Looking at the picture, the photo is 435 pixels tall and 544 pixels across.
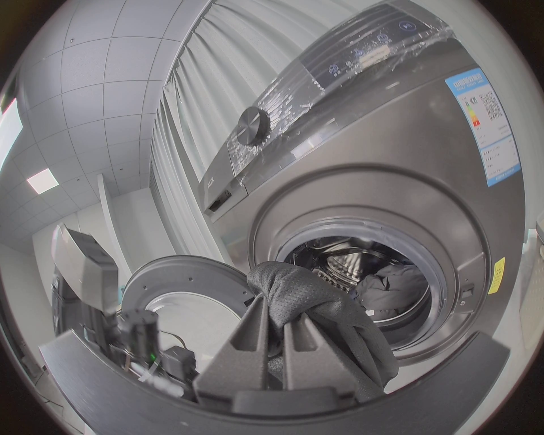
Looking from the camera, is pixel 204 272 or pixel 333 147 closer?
pixel 333 147

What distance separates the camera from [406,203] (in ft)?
0.406

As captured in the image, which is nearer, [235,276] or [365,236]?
[365,236]

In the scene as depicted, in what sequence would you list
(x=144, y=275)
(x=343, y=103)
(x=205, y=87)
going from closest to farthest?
1. (x=343, y=103)
2. (x=144, y=275)
3. (x=205, y=87)

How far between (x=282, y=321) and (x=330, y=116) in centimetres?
18.4

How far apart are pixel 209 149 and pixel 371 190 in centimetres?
121.6

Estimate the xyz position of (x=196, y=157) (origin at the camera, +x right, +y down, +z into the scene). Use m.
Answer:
(-0.685, -0.536, 1.182)

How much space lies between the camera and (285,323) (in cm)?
6.4

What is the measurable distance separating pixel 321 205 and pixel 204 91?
1422mm

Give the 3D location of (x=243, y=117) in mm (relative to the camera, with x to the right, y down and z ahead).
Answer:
(-44, -151, 196)

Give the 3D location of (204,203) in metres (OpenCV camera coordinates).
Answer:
(-0.180, -0.036, 0.371)

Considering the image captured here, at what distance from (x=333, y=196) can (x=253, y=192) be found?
13.1cm

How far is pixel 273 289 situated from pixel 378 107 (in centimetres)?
18.1

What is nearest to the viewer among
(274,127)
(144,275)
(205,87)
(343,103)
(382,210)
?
(343,103)

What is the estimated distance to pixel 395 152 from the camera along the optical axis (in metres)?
0.110

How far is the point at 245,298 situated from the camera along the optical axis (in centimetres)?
31.3

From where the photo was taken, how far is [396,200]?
0.130 metres

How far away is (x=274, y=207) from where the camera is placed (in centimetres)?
24.7

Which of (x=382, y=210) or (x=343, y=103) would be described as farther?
(x=382, y=210)

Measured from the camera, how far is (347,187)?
6.37 inches

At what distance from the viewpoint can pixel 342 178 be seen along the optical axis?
0.160 m

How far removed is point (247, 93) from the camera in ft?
2.470

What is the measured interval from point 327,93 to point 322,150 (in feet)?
0.207
